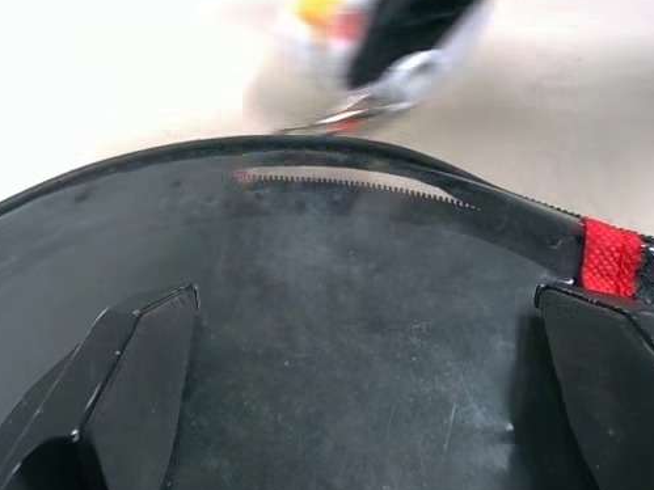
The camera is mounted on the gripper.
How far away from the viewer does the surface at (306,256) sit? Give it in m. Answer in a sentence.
The surface at (306,256) has a depth from the camera of 0.116 metres.
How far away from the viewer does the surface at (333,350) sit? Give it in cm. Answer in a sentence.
Along the camera's viewing axis, the surface at (333,350) is 10.2 centimetres out.
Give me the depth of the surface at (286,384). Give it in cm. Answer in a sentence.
Along the camera's viewing axis, the surface at (286,384) is 9.7 centimetres out.
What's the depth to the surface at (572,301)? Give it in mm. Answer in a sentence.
The depth of the surface at (572,301) is 94 millimetres.
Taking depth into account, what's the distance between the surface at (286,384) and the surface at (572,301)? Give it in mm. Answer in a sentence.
The estimated distance from the surface at (572,301) to the surface at (286,384) is 55 millimetres.
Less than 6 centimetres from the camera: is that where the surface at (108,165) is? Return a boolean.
false
